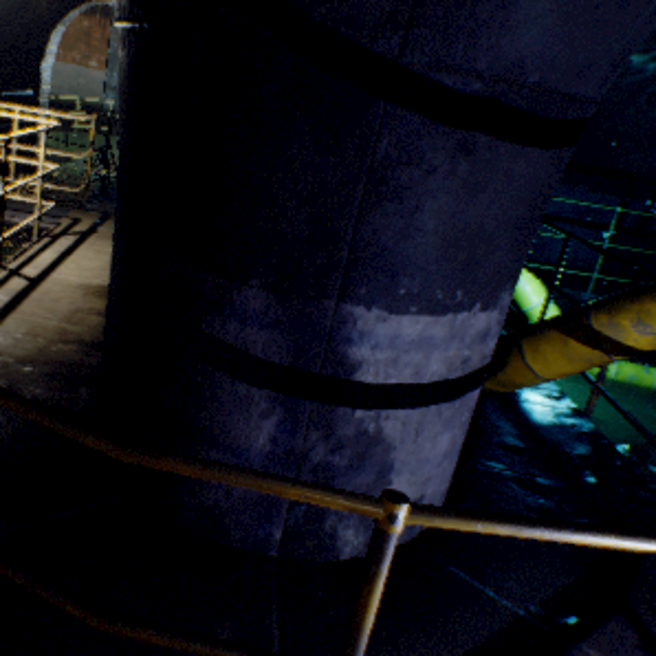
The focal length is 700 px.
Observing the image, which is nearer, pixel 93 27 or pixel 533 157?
pixel 533 157

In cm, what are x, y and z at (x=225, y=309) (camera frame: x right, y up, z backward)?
(-46, 9, -302)

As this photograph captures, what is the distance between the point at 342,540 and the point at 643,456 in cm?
501

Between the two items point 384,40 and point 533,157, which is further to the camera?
point 533,157

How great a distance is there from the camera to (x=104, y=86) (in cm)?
2784

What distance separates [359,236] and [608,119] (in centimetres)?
968

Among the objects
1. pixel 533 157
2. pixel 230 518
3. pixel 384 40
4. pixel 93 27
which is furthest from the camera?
pixel 93 27

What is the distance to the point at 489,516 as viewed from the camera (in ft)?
5.65

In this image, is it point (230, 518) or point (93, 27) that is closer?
point (230, 518)

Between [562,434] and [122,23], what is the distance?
422 centimetres

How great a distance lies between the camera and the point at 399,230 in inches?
113

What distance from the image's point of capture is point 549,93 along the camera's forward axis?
2.88 meters

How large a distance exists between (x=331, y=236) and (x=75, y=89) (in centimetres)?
2814

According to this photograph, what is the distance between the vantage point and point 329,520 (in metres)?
3.34

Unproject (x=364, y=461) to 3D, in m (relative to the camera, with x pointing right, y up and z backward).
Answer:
(0.14, -0.60, -3.29)

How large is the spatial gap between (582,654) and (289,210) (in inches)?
90.3

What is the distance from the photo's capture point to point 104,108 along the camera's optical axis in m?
28.0

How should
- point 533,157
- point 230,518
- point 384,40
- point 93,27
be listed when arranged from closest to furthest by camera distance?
point 384,40 < point 533,157 < point 230,518 < point 93,27

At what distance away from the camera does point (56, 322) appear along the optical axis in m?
5.39

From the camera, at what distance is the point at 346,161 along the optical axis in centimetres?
272

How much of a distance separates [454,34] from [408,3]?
0.67ft

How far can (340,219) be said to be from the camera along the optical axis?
2813 millimetres

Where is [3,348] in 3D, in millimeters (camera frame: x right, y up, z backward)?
(-2323, -145, -4719)
